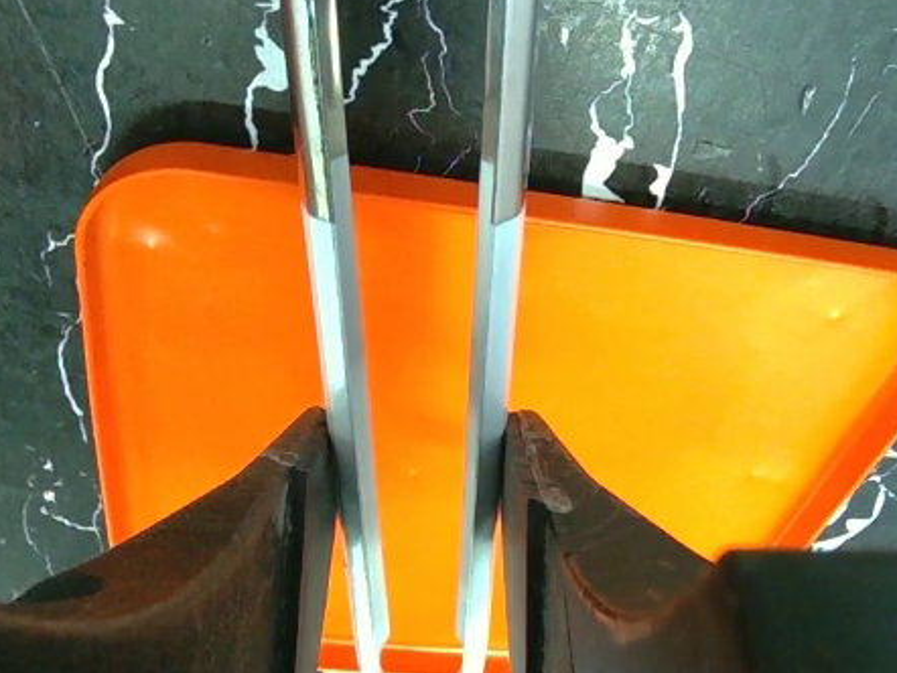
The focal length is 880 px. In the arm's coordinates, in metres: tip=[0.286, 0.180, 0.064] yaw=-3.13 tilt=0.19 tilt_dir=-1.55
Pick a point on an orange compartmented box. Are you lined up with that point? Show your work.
Orange compartmented box: pixel (739, 351)
Going straight down, the gripper lands at: (424, 267)
Gap right in the picture ~ 0.074 m
Gap up in the picture ~ -0.027 m
Picture right, in the arm's axes = (cos(yaw), sin(yaw)) = (cos(-3.13), sin(-3.13)) = (-1.000, -0.012)
Picture up, in the arm's axes = (-sin(yaw), cos(yaw)) = (0.012, -1.000)
Move = gap right * picture right + gap up * picture up = 0.074 * (-1.000, -0.012) + (-0.027) * (0.012, -1.000) = (-0.074, 0.026) m
New position = tip + move = (0.286, 0.180) + (-0.074, 0.026) = (0.212, 0.206) m
Distance to move = sqrt((-0.074)**2 + 0.026**2) = 0.078 m
Lined up (within 0.02 m)? 0.078 >= 0.02, so no
